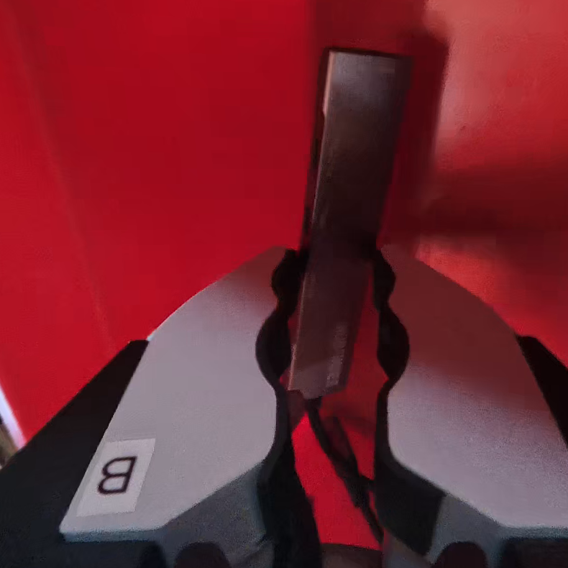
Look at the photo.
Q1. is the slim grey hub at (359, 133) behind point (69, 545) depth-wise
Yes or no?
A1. Yes

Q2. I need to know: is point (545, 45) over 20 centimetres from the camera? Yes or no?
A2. No

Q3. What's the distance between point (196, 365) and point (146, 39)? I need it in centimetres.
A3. 6.8 centimetres

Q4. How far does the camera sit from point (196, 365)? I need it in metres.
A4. 0.096 metres

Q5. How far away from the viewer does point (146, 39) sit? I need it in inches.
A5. 4.3 inches

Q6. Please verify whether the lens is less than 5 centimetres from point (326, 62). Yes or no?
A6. No

